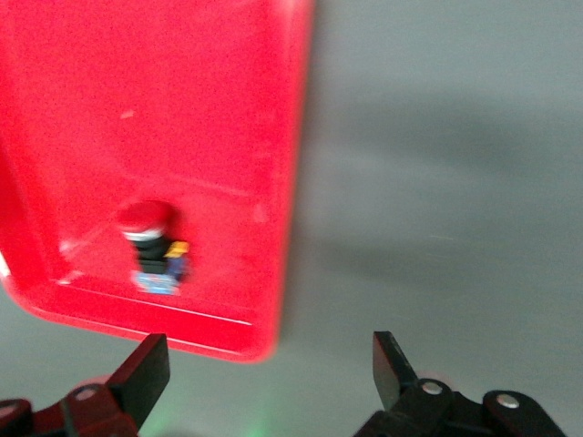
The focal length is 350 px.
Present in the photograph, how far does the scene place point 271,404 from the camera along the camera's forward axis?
396 millimetres

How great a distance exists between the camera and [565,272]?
250 mm

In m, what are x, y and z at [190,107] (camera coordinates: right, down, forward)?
(-0.070, -0.077, 0.237)

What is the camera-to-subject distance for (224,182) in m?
0.262

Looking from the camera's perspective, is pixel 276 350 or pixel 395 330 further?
pixel 276 350

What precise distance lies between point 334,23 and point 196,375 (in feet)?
1.216

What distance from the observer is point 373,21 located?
0.636 ft

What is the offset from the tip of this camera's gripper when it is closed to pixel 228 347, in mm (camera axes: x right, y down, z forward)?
(-51, 54, 163)

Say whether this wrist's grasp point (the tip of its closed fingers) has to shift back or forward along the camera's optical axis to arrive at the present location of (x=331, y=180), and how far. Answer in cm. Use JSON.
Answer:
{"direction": "forward", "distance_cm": 8.2}

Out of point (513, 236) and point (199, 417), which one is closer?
point (513, 236)

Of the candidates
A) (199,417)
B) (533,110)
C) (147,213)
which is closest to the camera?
(533,110)

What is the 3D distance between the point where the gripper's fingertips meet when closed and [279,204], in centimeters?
9.9

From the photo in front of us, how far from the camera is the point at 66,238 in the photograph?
323 mm

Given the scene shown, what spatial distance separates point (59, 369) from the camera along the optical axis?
444mm

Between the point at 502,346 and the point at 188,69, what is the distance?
32.4 cm

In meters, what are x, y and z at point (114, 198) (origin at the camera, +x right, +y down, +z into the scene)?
(-0.148, -0.020, 0.289)

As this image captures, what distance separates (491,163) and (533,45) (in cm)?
6.7

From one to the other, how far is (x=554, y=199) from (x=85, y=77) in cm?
32.4

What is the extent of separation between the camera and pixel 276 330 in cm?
33.3

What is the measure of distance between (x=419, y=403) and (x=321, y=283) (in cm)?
19.7

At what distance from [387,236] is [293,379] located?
197 millimetres

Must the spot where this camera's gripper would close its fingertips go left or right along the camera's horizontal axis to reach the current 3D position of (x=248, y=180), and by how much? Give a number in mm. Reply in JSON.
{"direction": "left", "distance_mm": 23}

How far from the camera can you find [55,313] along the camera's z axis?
34.4 cm

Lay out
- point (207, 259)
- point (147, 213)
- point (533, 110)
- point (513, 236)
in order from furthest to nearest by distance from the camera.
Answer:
point (207, 259) > point (147, 213) > point (513, 236) > point (533, 110)

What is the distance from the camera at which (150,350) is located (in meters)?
0.134

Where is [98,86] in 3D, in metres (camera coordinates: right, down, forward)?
(-0.135, -0.094, 0.242)

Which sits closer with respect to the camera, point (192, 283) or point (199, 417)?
point (192, 283)
